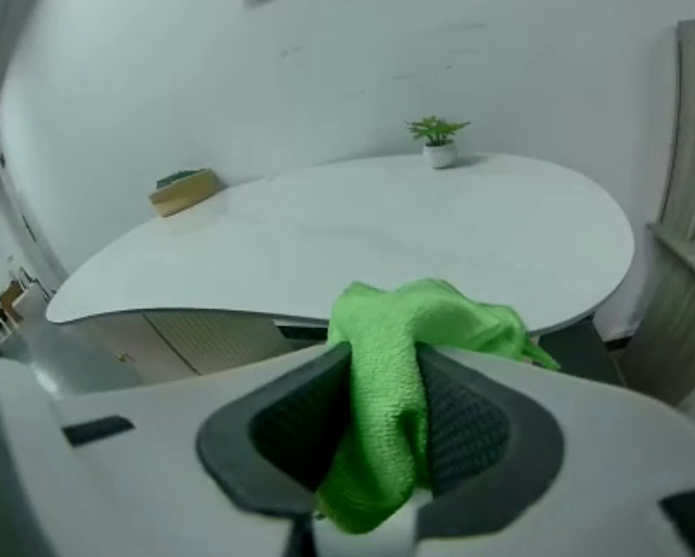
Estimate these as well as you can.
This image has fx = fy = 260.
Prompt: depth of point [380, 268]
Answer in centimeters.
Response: Approximately 25.5 centimeters.

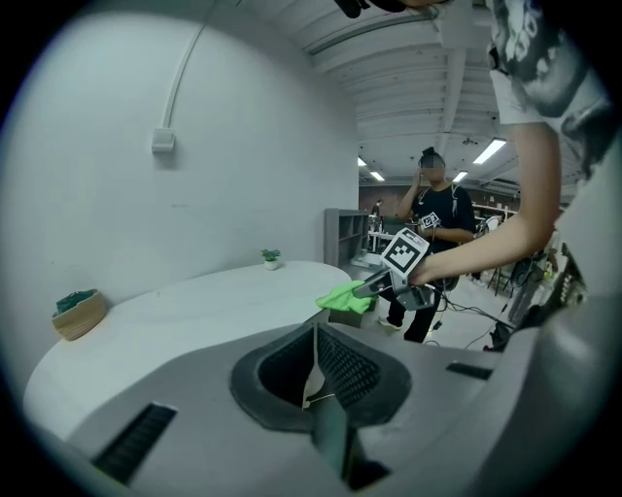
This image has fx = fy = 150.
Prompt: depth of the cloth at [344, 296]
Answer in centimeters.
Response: Approximately 36.8 centimeters.

